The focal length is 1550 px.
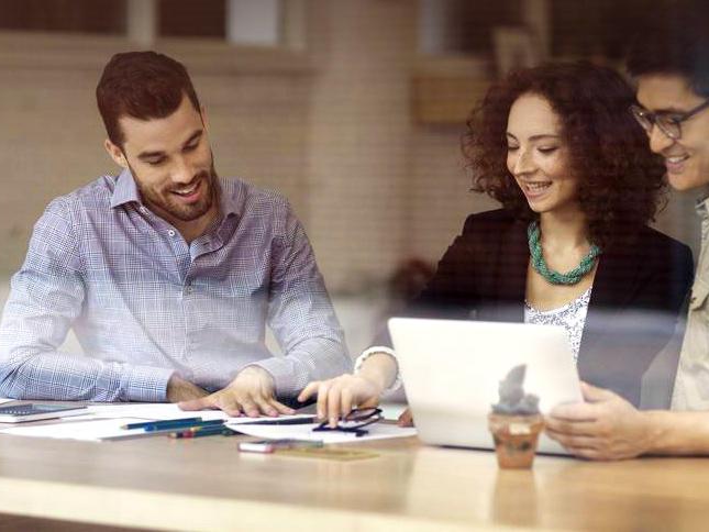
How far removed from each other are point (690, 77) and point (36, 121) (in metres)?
1.75

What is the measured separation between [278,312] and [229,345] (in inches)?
5.7

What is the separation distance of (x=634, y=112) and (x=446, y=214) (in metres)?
0.50

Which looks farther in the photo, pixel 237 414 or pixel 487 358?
pixel 237 414

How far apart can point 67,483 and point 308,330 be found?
1.63 metres

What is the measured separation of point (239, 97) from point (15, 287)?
78 cm

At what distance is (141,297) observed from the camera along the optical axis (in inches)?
142

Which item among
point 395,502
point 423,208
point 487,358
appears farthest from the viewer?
point 423,208

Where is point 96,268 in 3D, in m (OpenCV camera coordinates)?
(-0.60, 0.01, 3.58)

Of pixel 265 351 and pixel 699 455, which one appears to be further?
pixel 265 351

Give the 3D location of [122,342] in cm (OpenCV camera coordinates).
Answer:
(-54, 18, 362)

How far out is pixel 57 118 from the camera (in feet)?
12.4

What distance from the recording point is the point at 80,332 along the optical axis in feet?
11.9

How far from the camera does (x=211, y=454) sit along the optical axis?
2.20m

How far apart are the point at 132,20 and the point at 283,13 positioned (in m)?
0.45

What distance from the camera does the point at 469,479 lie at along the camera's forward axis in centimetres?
196

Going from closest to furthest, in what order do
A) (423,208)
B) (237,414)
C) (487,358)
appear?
(487,358)
(237,414)
(423,208)

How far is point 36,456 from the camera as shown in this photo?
7.08 ft

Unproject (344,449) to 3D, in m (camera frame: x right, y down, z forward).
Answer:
(-0.01, 0.27, 2.26)

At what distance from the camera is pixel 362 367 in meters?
2.73

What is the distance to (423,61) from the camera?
10.7 feet

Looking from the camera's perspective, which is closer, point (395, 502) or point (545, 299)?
point (395, 502)

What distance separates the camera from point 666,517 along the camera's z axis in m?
1.73
